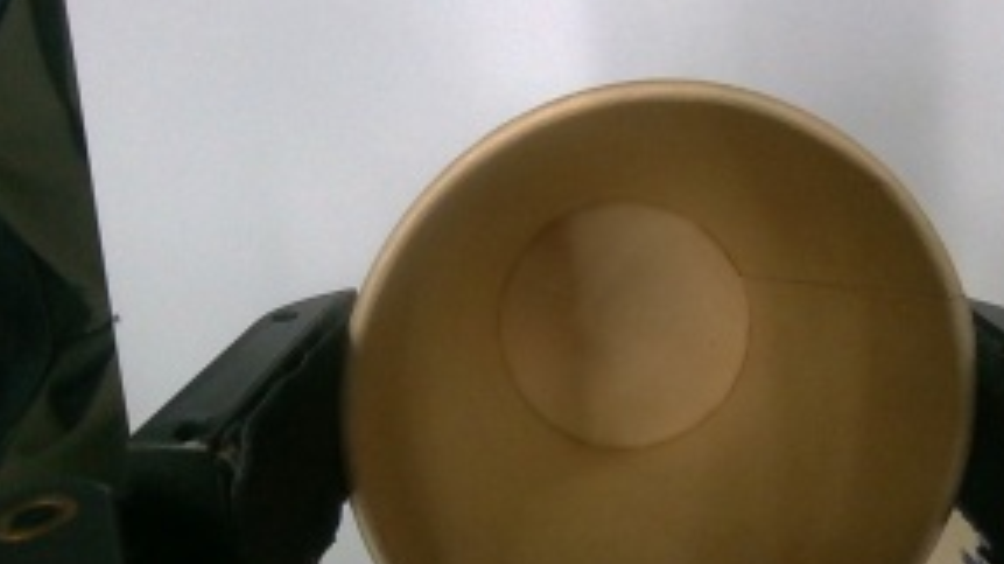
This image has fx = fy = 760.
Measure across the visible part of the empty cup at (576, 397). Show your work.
True size: about 6.7 cm
Endpoints: (348, 397), (967, 397)
Apparent size = 967 - 348 = 619 px
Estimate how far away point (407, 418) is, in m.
0.095
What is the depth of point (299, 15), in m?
0.243
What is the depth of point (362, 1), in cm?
24.3
